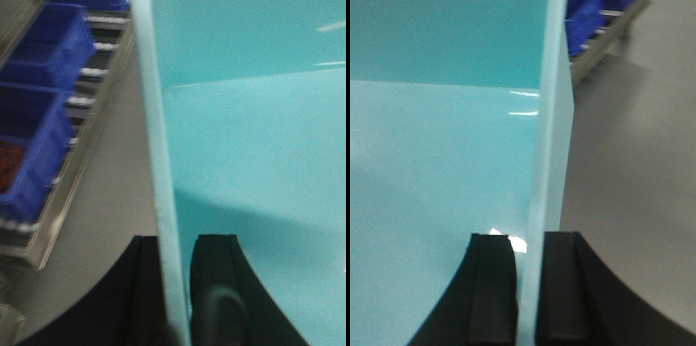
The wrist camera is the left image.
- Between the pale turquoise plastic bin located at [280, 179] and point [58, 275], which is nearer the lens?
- The pale turquoise plastic bin located at [280, 179].
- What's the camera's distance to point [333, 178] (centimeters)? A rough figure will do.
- 19 cm.
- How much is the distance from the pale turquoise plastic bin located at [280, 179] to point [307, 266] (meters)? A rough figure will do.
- 0.05 m.
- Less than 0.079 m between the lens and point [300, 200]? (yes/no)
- No.
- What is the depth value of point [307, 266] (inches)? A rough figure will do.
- 7 in.
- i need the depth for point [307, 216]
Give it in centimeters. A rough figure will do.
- 19 cm.
